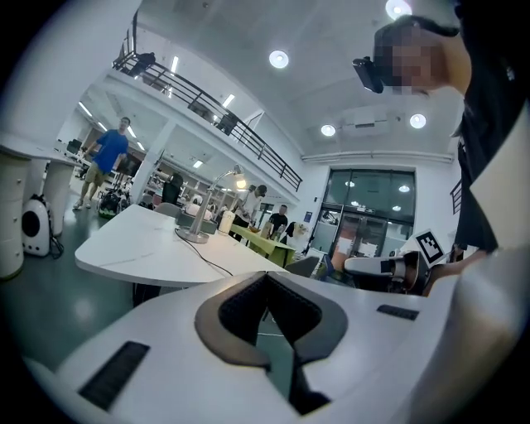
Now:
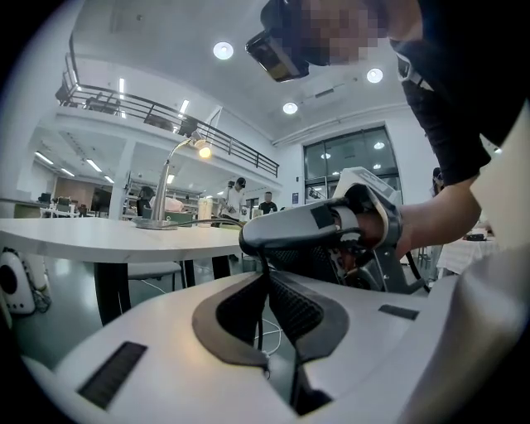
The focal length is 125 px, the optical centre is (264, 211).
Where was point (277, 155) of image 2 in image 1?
[303, 170]
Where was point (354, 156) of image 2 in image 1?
[377, 192]
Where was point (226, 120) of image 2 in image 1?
[264, 125]
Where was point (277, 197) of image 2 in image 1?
[291, 211]
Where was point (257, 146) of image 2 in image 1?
[287, 157]
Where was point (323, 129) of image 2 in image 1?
[354, 158]
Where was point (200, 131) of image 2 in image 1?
[237, 129]
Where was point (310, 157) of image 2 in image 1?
[334, 181]
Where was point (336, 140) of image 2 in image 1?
[364, 172]
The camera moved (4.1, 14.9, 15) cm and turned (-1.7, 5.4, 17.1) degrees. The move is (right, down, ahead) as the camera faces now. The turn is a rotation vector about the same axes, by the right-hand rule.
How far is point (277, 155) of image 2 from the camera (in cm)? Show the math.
In image 1: (303, 170)
Lens distortion: small
Without the rotation = (303, 170) rotated by (1.7, -5.4, -17.1) degrees = (277, 159)
Parallax in y = 159 - 155 = 4 px, too small to triangulate
Depth by eye ~ 577.3 cm
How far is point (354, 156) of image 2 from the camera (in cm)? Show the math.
In image 1: (377, 192)
Lens distortion: too large to triangulate
Depth by eye ~ 373.7 cm
